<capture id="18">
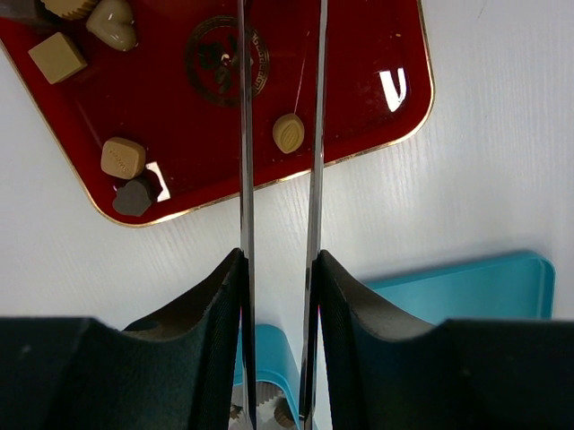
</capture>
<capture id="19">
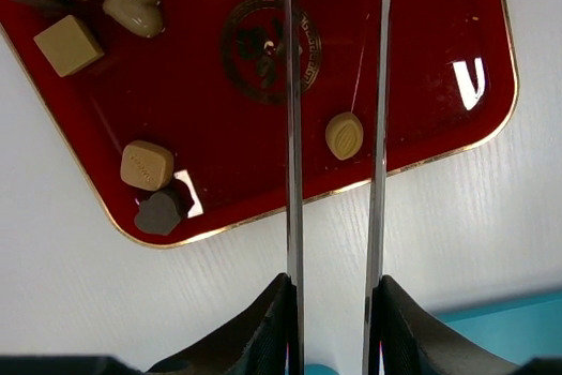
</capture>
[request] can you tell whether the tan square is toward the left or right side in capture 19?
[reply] Left.
